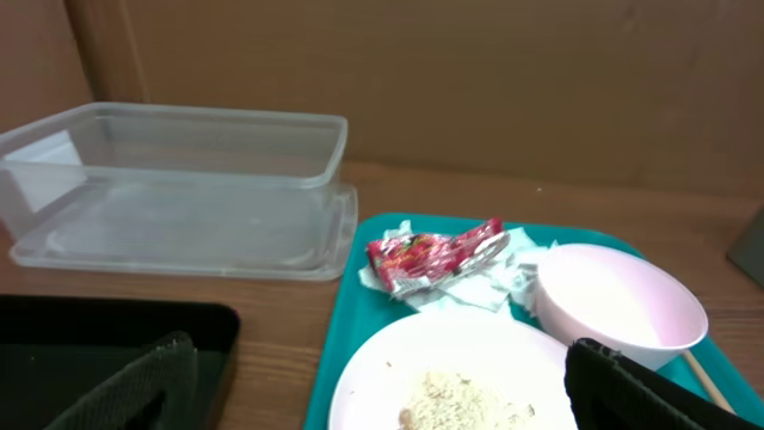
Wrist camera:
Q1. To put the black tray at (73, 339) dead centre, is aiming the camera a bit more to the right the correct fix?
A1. no

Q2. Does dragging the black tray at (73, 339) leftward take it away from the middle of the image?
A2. yes

